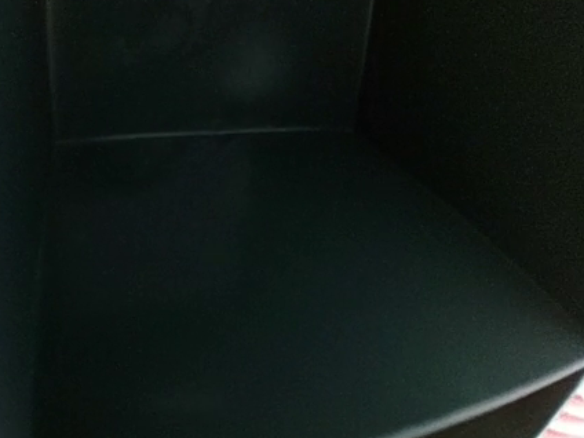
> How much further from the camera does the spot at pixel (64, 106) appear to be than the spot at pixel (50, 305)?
36 millimetres.
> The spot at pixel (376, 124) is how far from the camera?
102 millimetres.
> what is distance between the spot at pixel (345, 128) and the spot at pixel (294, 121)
12 millimetres.
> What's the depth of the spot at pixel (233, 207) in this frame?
75 millimetres.
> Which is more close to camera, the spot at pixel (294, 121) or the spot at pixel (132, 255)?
The spot at pixel (132, 255).
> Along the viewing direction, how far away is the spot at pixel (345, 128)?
108 millimetres.
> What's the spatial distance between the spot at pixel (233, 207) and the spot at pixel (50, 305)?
33 millimetres.
